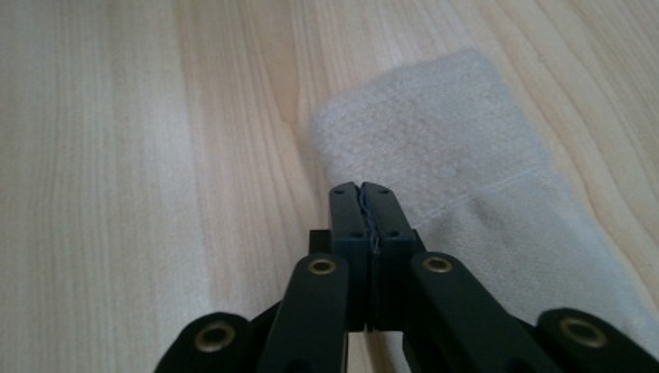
Question: Kindly provide the distance between the surface at (80, 137) and the surface at (118, 325). Tell me briefly.
Answer: Roughly 68 mm.

Question: Kindly provide the distance between the surface at (36, 355) and the surface at (639, 146). Tell me briefly.
Answer: Roughly 229 mm.

Question: Kindly provide the distance between the surface at (383, 125) and the surface at (395, 190). Tell me briefly.
Answer: Roughly 23 mm.

Question: depth from camera for the surface at (36, 355)
Tell me briefly.
Answer: Estimated at 103 mm.

Question: Estimate the camera's range to the surface at (395, 190). Tell me briefly.
Answer: The surface at (395, 190) sits about 106 mm away.

Question: Tell me how far into the scene the surface at (639, 146) sits, measured from the camera. Tell me briefly.
Answer: The camera is 137 mm from the surface at (639, 146).

Question: If I'm looking through this camera, how far away is the surface at (383, 125)? Tell me briefly.
Answer: The camera is 114 mm from the surface at (383, 125).

